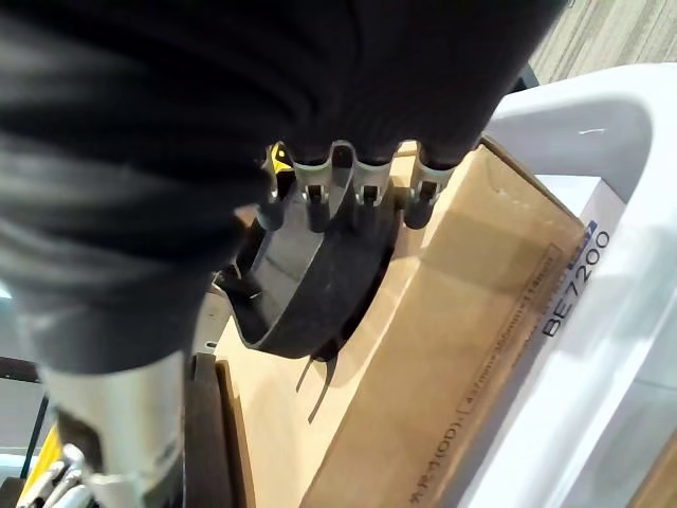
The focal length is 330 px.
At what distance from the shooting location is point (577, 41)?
683 millimetres

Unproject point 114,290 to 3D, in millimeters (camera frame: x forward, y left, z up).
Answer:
(66, 41, -4)

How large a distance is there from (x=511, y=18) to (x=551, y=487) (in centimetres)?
23.7

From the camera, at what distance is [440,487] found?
0.728 feet

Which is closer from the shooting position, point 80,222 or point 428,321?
point 80,222

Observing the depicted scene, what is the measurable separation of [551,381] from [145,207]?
9.01 inches

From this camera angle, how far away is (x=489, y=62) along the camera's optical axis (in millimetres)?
68

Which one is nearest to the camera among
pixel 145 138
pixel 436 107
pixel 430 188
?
pixel 145 138

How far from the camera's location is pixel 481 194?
0.595 ft

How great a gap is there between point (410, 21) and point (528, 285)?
18.9 centimetres

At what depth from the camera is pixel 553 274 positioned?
0.210 metres

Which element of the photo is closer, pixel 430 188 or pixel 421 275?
pixel 430 188

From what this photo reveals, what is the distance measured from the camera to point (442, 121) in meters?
0.084

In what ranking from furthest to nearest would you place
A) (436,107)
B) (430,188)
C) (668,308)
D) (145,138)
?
(668,308) > (430,188) > (436,107) > (145,138)

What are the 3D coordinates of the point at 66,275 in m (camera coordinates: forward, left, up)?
(0.063, 0.049, -0.001)

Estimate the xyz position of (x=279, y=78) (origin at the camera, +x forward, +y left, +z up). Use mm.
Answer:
(61, 8, 35)

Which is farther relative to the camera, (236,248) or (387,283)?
(387,283)

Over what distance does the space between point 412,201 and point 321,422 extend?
0.463 feet

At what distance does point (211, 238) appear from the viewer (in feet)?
0.240

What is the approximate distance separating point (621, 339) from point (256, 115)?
0.219 m

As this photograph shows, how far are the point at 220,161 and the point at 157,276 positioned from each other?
27mm

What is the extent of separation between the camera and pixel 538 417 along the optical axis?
0.198 metres

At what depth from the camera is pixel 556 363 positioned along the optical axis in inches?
7.74
